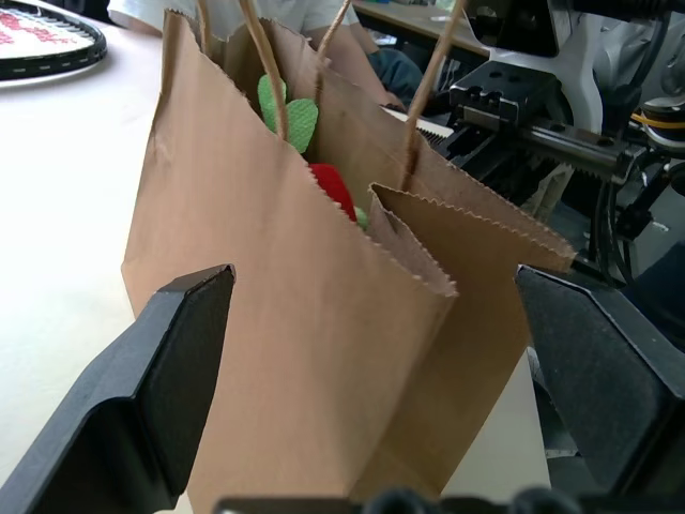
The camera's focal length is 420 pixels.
### which one is more distant the surface at column 294, row 304 or the surface at column 196, row 401
The surface at column 294, row 304.

### The surface at column 428, row 174 is how far from the surface at column 395, row 417? No need to be exact.
77 millimeters.

### What's the distance to the surface at column 395, row 417 from the camera position? No need to be exact.
99 millimeters.

### What is the true 3D distance from the surface at column 314, row 463 to the surface at column 355, row 297? No need to be exact.
52 millimeters.

